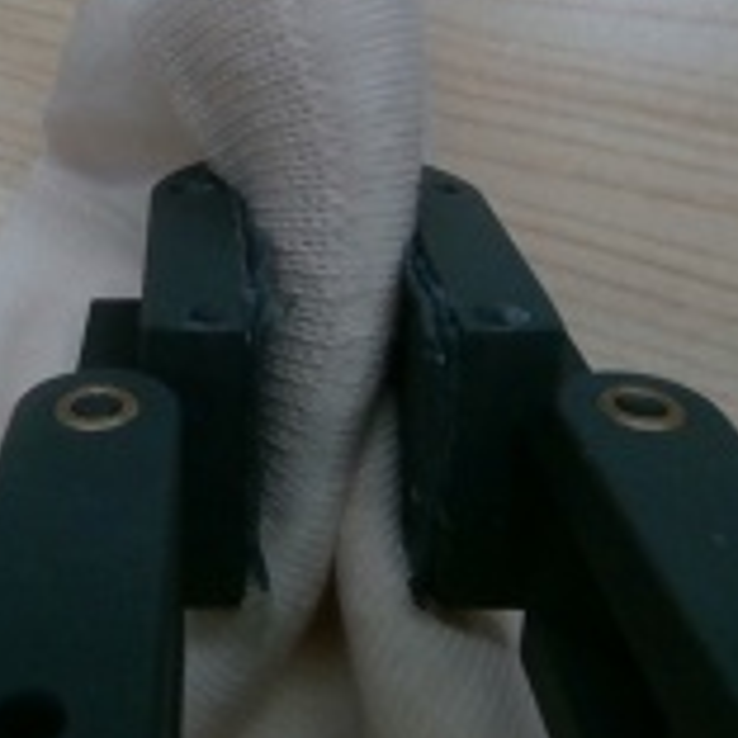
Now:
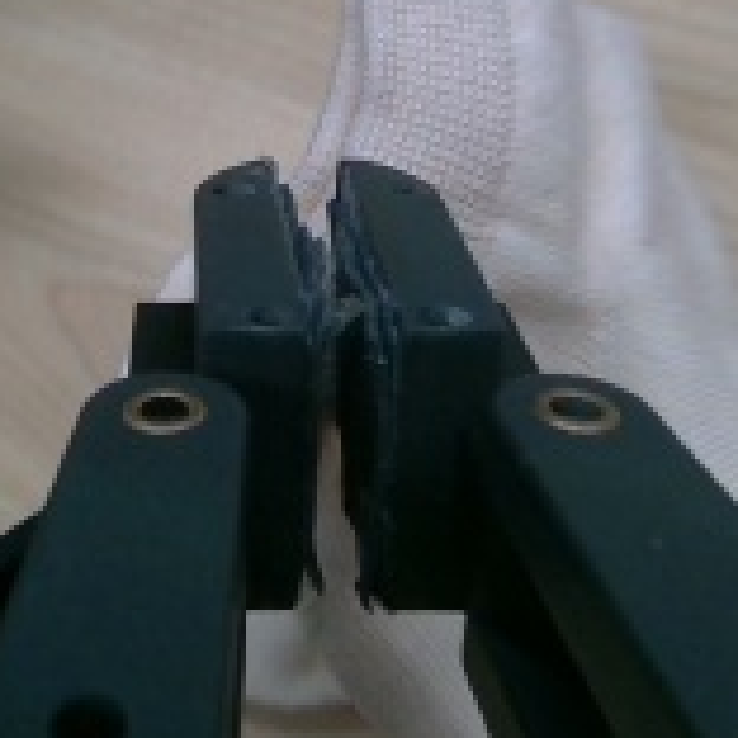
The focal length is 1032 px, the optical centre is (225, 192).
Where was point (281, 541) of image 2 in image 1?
on the gripper
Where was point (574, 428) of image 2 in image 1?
on the gripper
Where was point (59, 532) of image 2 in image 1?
on the gripper
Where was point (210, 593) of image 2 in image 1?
on the gripper
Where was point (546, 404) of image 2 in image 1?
on the gripper
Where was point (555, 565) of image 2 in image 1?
on the gripper
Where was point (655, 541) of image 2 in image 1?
on the gripper
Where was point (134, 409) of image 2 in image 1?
on the gripper
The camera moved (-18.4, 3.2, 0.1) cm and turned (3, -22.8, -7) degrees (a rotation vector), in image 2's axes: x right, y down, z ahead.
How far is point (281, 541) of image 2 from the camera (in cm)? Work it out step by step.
Same point in image 1: it moves with the camera, so can't triangulate
Depth by eye ≈ 7.4 cm
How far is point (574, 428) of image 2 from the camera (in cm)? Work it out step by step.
Same point in image 1: it moves with the camera, so can't triangulate
Depth by eye ≈ 6.3 cm
